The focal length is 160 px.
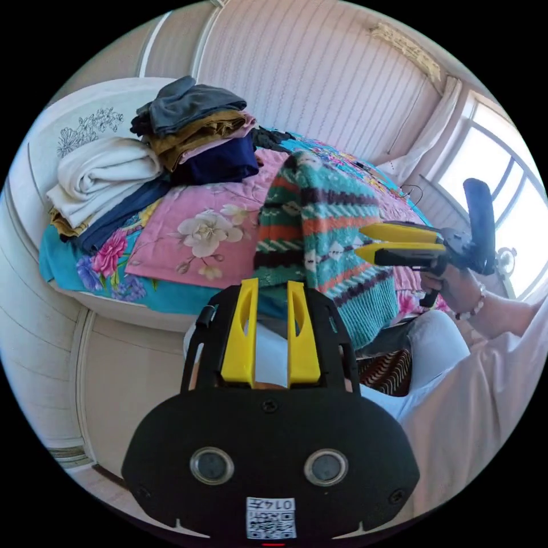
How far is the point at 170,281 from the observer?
0.312m

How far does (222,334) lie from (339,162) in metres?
1.642

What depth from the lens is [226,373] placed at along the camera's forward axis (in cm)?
6.1

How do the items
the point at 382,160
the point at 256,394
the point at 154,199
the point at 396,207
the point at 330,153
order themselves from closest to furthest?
1. the point at 256,394
2. the point at 154,199
3. the point at 396,207
4. the point at 330,153
5. the point at 382,160

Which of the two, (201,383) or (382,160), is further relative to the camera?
(382,160)

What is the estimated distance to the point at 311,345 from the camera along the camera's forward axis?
7.4 cm

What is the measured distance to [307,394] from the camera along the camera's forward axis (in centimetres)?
4.9

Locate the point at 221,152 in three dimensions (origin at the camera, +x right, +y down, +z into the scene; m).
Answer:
(-0.167, -0.389, 0.386)

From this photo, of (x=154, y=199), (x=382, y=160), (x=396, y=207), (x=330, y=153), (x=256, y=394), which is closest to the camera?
(x=256, y=394)

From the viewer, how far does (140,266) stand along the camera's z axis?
29.0cm

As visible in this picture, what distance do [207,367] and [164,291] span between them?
1.124ft

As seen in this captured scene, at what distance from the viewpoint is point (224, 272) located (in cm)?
34.5

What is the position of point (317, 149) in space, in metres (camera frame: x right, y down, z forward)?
(0.401, -1.258, 1.230)

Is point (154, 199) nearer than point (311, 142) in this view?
Yes

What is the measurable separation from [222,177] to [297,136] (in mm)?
1715

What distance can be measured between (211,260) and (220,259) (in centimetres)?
1.9

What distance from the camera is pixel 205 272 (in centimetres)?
33.4

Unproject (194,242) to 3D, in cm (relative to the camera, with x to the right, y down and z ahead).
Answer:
(-18.8, -8.7, 34.3)

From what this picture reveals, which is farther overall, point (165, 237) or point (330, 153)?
point (330, 153)

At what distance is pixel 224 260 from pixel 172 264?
0.395 feet

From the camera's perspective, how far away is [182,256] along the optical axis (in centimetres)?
32.6

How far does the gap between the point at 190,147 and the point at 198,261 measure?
0.322 m

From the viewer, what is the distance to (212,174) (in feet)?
1.408
